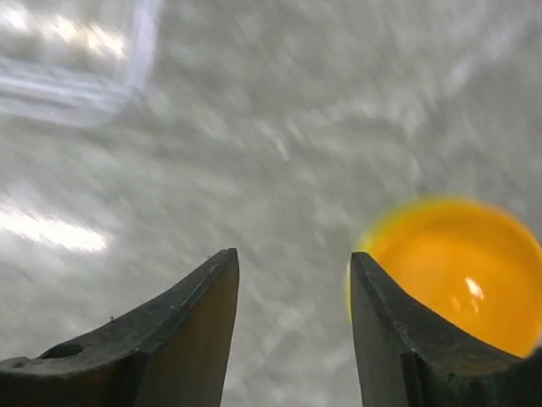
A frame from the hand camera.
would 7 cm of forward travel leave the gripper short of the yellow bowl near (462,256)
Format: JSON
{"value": true}
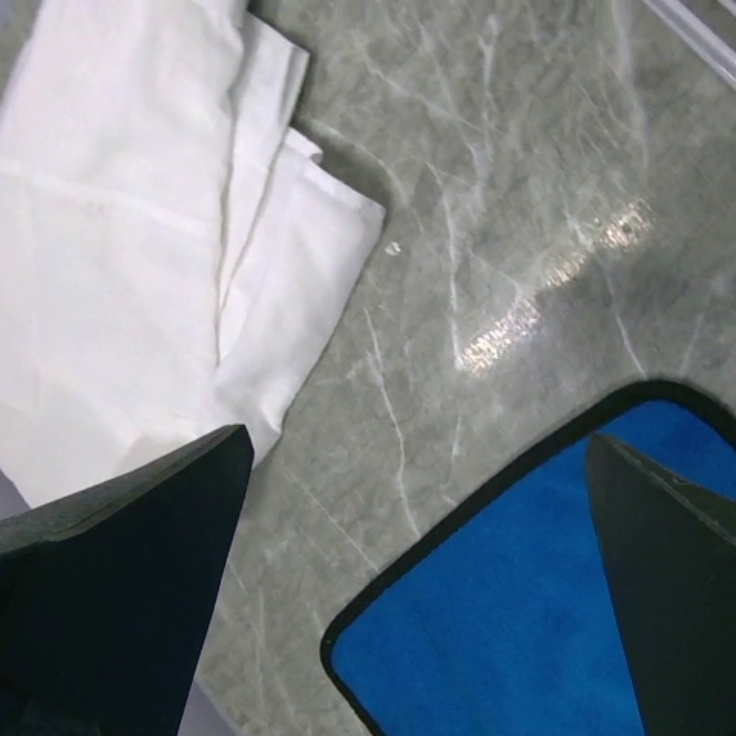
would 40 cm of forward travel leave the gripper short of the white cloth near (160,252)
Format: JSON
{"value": false}
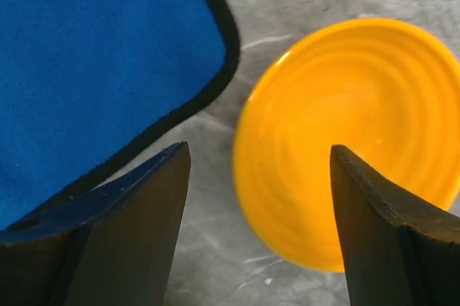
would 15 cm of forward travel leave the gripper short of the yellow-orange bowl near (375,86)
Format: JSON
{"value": false}
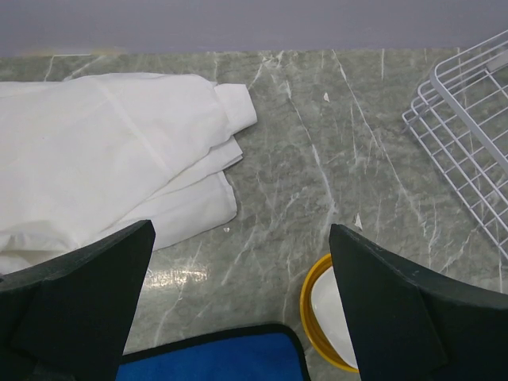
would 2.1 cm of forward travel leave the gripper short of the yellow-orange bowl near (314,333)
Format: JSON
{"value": false}
